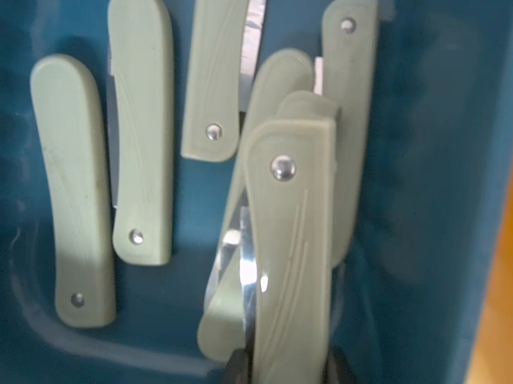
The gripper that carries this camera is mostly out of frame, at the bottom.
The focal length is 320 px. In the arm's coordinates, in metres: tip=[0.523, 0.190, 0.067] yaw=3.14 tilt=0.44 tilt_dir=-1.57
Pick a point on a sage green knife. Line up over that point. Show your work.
Sage green knife: at (290, 269)
Where the gripper would land: (289, 365)
Offset right in the image ≈ 0.000 m
Offset up in the image ≈ 0.031 m
Image right, in the arm's axes = (cos(yaw), sin(yaw)) = (cos(3.14), sin(3.14)) = (-1.000, 0.002)
Image up, in the arm's axes = (-sin(yaw), cos(yaw)) = (-0.002, -1.000)
Move = offset right × image right + offset up × image up = 0.000 × (-1.000, 0.002) + 0.031 × (-0.002, -1.000) = (0.000, -0.031) m
New position = tip + move = (0.523, 0.190) + (0.000, -0.031) = (0.523, 0.159) m
Distance to move = √(0.000² + (-0.031)²) = 0.031 m
Already lined up (within 0.02 m)? 0.031 ≥ 0.02, so no
